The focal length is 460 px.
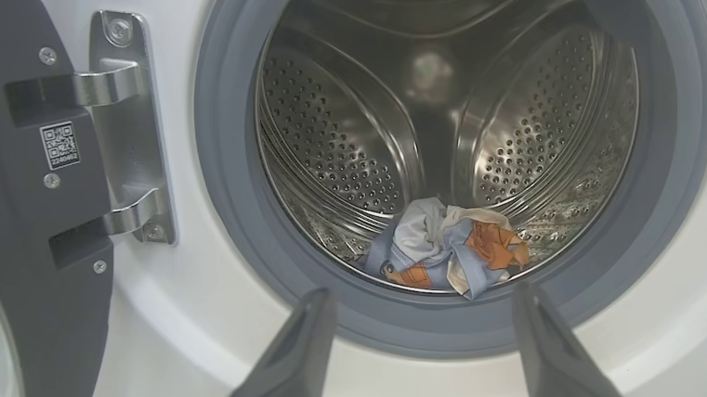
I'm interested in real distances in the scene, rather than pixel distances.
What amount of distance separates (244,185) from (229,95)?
5.6cm

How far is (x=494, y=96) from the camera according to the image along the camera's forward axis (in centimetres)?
55.5

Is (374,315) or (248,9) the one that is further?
(374,315)

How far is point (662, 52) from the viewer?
0.786 feet

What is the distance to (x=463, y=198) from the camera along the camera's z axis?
608 mm

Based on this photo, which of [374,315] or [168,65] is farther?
[374,315]

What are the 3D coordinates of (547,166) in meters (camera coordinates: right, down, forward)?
(0.260, -0.043, 0.588)

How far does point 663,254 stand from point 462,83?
1.066 ft

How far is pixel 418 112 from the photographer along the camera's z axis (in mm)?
572

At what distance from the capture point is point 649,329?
0.319 meters

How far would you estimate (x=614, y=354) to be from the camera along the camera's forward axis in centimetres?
33.3

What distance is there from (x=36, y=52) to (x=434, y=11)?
1.338 ft

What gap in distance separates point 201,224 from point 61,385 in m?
0.111

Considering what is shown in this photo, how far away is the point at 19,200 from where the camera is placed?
0.703 ft

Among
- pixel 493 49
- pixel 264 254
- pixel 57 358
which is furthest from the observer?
pixel 493 49

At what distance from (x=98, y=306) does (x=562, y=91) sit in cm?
53.1

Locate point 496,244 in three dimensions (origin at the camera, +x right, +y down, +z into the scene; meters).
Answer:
(0.130, 0.043, 0.404)

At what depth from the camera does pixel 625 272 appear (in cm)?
29.8

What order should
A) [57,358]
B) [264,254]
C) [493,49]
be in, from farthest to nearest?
[493,49] > [264,254] > [57,358]

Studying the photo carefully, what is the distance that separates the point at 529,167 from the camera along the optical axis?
591 mm

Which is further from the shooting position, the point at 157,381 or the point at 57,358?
the point at 157,381

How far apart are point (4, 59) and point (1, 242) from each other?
0.240 ft

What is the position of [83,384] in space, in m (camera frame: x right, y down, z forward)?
(-0.145, 0.101, 0.266)
